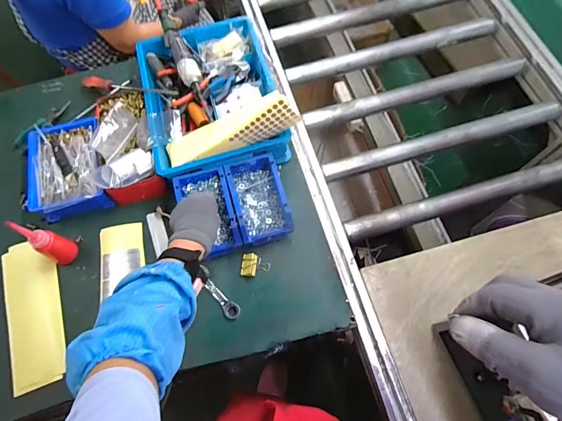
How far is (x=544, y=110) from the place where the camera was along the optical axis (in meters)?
0.892

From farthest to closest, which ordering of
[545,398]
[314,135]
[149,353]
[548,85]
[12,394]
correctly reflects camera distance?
1. [314,135]
2. [548,85]
3. [12,394]
4. [149,353]
5. [545,398]

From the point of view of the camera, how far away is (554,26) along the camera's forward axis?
988 millimetres

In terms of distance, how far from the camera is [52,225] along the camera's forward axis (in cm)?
76.0

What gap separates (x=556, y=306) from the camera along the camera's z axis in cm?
23.2

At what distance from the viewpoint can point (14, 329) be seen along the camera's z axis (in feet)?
2.139

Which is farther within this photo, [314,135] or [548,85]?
[314,135]

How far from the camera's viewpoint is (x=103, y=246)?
718 mm

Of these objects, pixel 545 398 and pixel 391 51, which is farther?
pixel 391 51

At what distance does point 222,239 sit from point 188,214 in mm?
138

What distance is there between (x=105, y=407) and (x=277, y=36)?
96.3cm

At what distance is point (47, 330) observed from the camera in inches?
27.33

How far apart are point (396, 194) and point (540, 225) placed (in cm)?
35.2

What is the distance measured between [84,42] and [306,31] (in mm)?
634

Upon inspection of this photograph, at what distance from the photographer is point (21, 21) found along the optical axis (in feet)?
2.914

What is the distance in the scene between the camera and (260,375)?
129.6 centimetres

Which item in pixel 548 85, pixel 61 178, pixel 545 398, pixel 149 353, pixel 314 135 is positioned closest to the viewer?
pixel 545 398

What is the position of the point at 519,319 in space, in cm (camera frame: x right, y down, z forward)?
(15.8, 7.2, 24.2)

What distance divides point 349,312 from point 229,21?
71.8 centimetres

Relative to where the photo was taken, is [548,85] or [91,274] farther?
[548,85]

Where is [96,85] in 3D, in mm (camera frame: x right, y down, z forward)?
(-438, -295, 838)

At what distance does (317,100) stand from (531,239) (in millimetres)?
890

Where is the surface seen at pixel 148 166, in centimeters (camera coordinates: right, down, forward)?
(-26.4, -8.8, 70.5)
